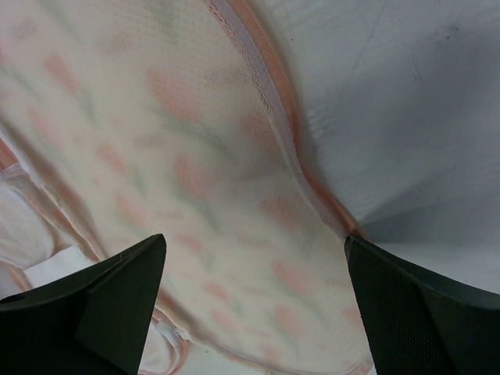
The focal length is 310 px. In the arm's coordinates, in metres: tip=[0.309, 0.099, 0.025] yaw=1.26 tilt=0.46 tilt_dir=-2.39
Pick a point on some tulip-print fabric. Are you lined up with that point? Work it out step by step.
Tulip-print fabric: at (157, 105)
Spot straight below the gripper: (264, 211)
Offset right in the image ≈ -0.055 m
Offset up in the image ≈ 0.048 m
Image right, in the arm's axes = (cos(yaw), sin(yaw)) = (cos(1.26), sin(1.26)) = (0.306, 0.952)
Image up, in the arm's axes = (-sin(yaw), cos(yaw)) = (-0.952, 0.306)
Move = offset right × image right + offset up × image up = -0.055 × (0.306, 0.952) + 0.048 × (-0.952, 0.306) = (-0.063, -0.038) m
Goal = tip + move = (0.309, 0.099) + (-0.063, -0.038) = (0.246, 0.061) m
Length of the move = √((-0.063)² + (-0.038)²) = 0.074 m
Lined up (within 0.02 m)? 0.074 ≥ 0.02, so no
